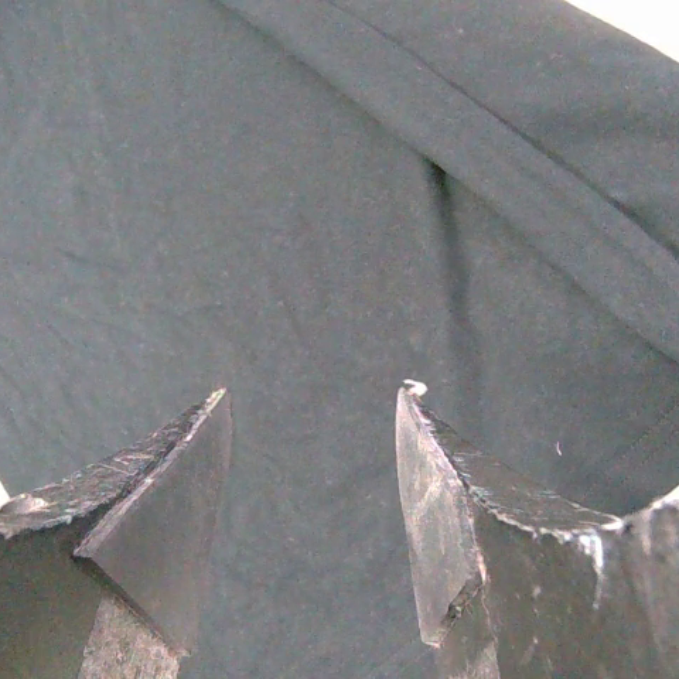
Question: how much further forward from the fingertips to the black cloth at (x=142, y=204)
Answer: About 181 mm

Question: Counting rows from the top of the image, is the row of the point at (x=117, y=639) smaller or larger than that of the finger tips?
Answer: Larger

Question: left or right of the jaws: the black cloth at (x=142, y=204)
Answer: Left

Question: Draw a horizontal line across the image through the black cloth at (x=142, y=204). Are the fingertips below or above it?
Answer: Below

